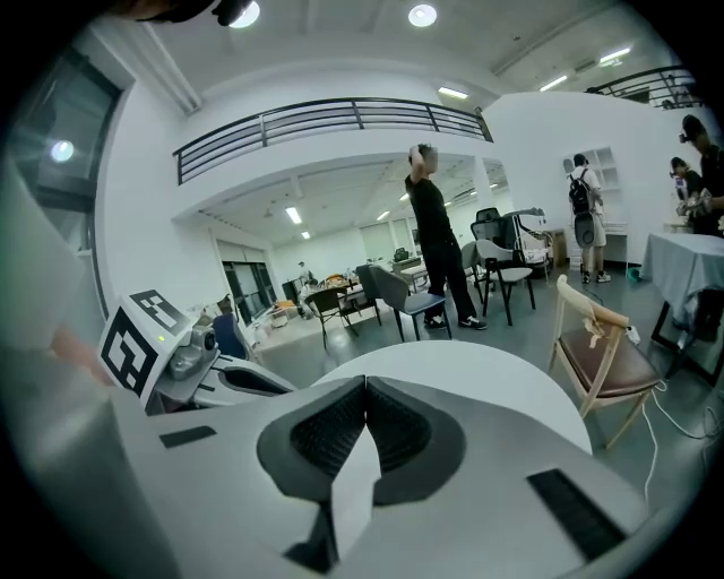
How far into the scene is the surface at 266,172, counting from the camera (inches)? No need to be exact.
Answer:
Somewhere near 78 in.
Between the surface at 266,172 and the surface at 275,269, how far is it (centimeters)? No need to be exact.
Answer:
~402 cm
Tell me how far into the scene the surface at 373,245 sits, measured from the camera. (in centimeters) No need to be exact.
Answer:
Roughly 582 cm.
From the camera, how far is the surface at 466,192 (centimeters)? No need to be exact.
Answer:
Depth: 503 cm.
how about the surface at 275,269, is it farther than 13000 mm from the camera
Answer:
no
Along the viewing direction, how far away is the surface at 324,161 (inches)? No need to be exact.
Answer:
The surface at 324,161 sits about 84 in away.
